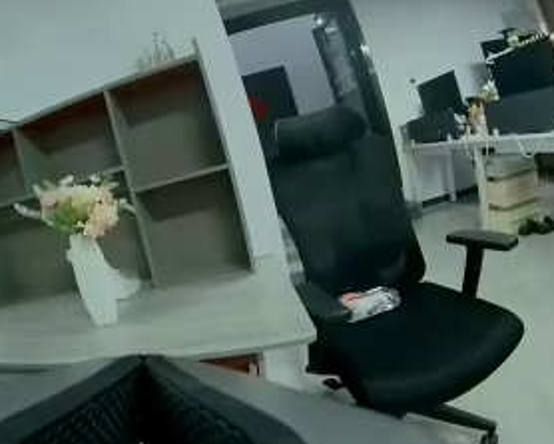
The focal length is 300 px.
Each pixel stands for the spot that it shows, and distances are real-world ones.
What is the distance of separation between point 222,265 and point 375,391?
1.675 ft

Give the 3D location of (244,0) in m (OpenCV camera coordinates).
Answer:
(-0.168, -2.290, 2.789)

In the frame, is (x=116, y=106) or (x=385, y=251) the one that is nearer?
(x=116, y=106)

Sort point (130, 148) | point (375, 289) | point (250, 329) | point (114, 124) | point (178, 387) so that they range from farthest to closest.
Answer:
point (375, 289) → point (130, 148) → point (114, 124) → point (250, 329) → point (178, 387)

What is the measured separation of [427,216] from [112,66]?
3819mm

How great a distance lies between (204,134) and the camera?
32.35 inches

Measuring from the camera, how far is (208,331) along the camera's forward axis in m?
0.519

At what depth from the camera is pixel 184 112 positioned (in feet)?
2.632

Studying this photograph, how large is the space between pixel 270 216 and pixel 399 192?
1.902ft

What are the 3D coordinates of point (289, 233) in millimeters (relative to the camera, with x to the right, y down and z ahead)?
(48, 44, 1160)

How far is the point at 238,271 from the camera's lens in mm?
810

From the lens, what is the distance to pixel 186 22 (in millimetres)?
756

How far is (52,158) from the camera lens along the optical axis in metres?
0.752

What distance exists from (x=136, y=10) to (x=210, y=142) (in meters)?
0.471

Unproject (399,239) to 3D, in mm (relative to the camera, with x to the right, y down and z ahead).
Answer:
(453, 66, 1182)

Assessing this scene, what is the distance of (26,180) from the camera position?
63.6 cm

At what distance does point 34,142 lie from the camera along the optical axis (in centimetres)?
69.4

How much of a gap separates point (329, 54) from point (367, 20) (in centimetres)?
60.4

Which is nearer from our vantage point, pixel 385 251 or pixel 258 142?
pixel 258 142

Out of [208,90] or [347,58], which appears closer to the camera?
[208,90]

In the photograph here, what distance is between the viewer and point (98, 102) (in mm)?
698

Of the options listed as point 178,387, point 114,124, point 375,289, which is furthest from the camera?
point 375,289

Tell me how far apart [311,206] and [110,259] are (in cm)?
74.8
